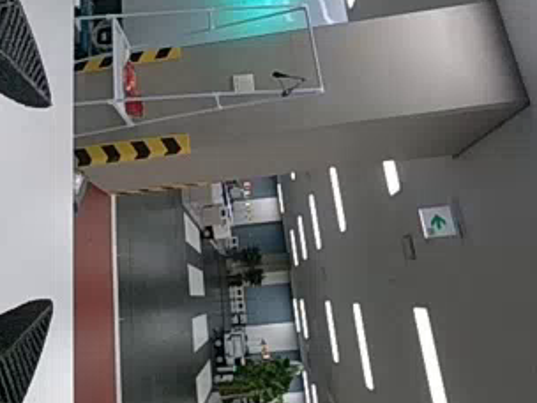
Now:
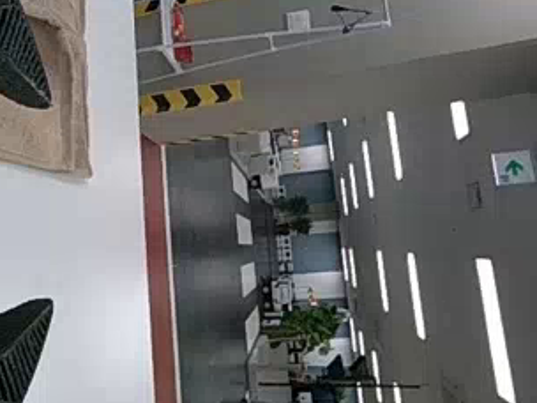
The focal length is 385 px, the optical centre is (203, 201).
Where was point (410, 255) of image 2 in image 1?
[356, 305]
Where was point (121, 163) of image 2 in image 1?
[47, 213]
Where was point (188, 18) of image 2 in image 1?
[139, 75]
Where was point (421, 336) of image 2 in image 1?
[369, 387]
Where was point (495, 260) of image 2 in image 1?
[432, 310]
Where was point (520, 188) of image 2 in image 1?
[445, 241]
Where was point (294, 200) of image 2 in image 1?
[246, 251]
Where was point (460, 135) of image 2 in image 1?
[392, 191]
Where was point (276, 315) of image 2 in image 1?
[229, 370]
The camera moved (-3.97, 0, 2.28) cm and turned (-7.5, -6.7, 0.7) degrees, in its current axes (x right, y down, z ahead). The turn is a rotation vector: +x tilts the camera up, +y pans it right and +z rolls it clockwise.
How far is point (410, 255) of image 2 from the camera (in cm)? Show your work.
In image 1: (356, 305)
Lens distortion: small
With the camera's turn undone = (356, 305) rotated by (7.5, 6.7, -0.7) degrees = (407, 254)
Parallax in x = 407 - 410 = -3 px, too small to triangulate
Depth by eye ≈ 582.8 cm
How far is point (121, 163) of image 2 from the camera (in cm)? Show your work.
In image 1: (47, 213)
Lens distortion: small
With the camera's turn undone = (47, 213) rotated by (7.5, 6.7, -0.7) degrees = (97, 165)
Parallax in x = 97 - 121 = -24 px
Pixels from centre = 97 - 203 = -106 px
Depth = (focal length × move right - pixels from centre × move ahead) / parallax = (385 × (-3.97) - (-106) × 2.28) / (-24) = (-1528.45 - (-241.68)) / (-24) = -1286.77 / (-24) = 53.6 cm
